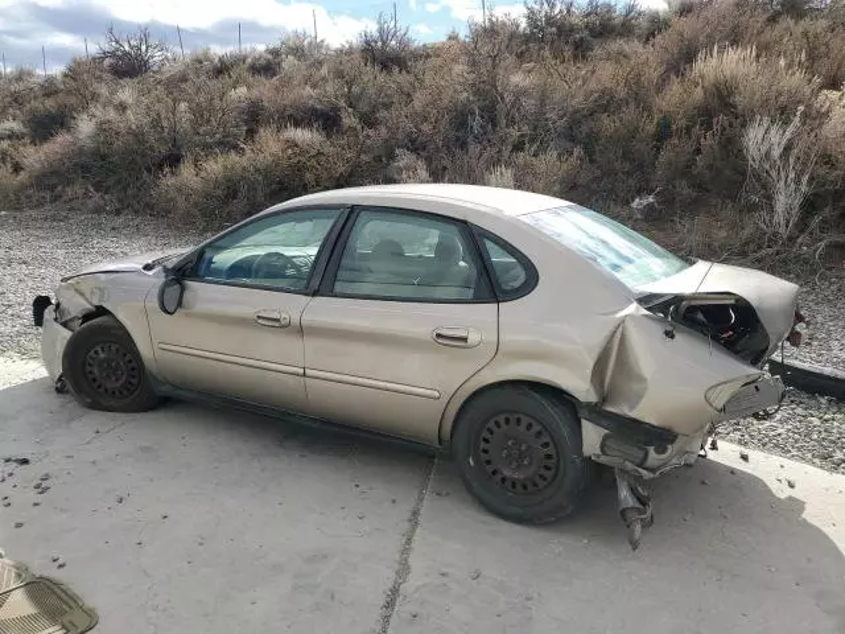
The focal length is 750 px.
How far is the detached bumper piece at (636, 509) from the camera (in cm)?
330.9
